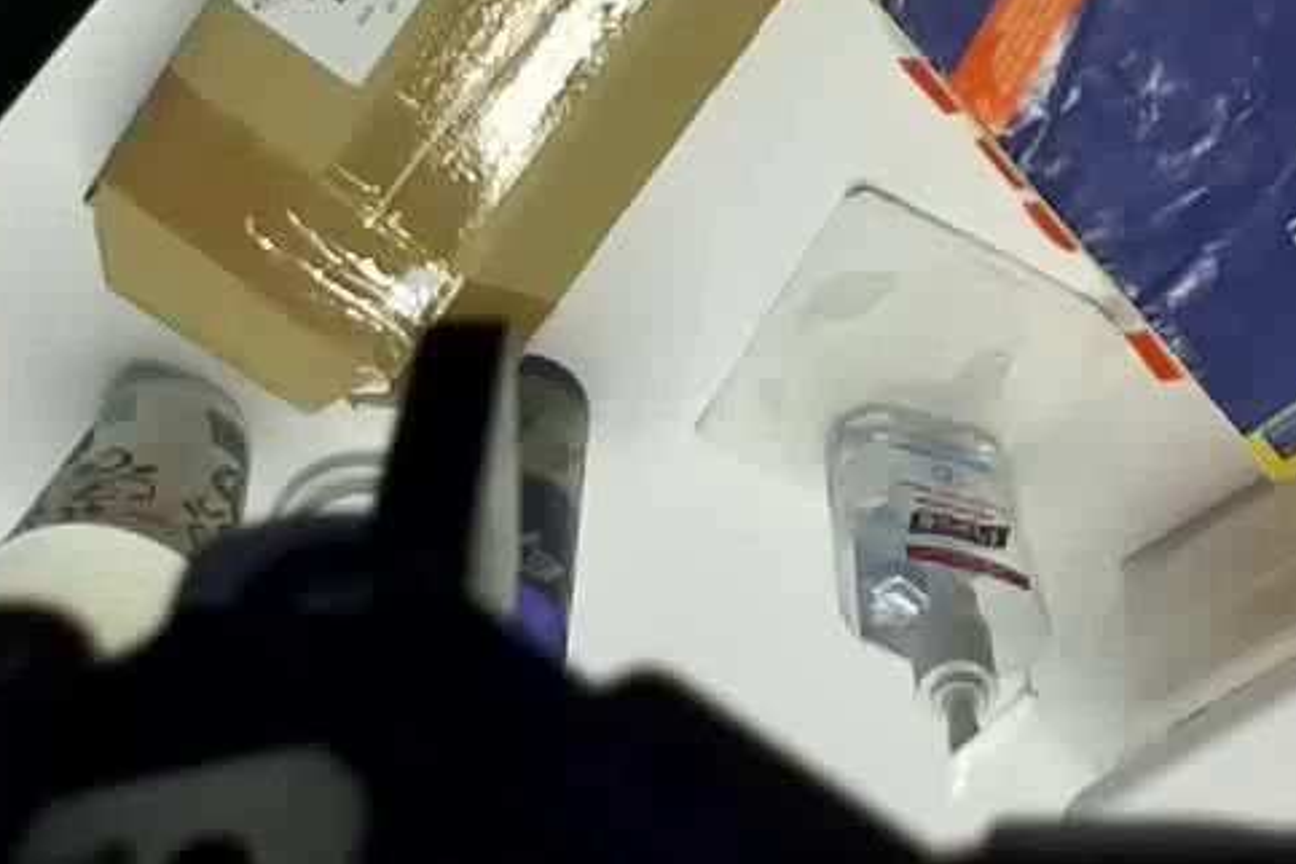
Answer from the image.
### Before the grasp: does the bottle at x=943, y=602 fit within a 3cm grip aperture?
Nope.

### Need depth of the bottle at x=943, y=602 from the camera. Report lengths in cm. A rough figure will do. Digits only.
66

